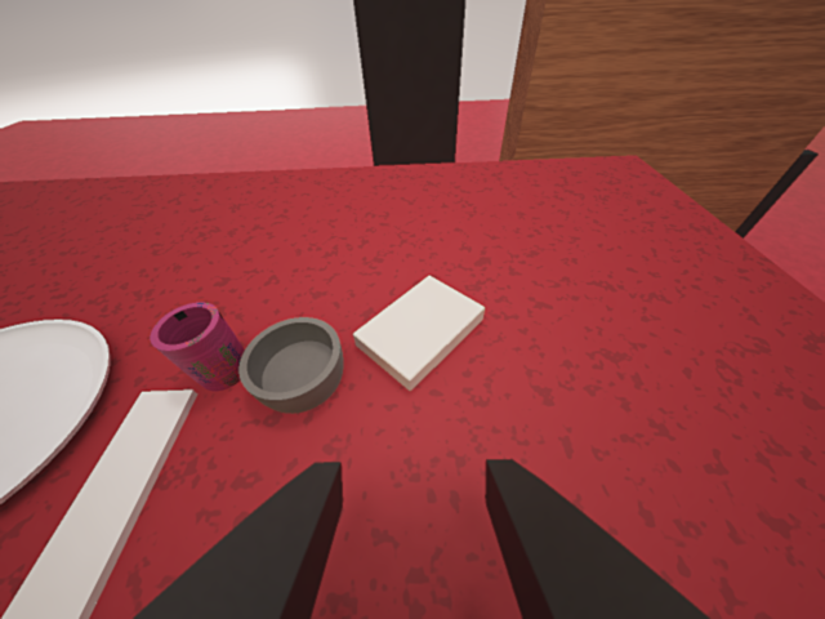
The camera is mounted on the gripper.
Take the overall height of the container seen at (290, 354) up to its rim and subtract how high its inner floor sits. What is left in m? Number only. 0.019
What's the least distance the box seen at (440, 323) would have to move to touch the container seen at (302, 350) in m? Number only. 0.011
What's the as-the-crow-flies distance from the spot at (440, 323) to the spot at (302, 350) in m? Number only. 0.099
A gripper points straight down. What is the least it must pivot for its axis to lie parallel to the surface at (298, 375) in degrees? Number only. 90
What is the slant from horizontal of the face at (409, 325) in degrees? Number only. 0
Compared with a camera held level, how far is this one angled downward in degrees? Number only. 47
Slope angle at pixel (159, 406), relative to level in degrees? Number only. 0
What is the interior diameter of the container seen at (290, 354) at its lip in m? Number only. 0.052
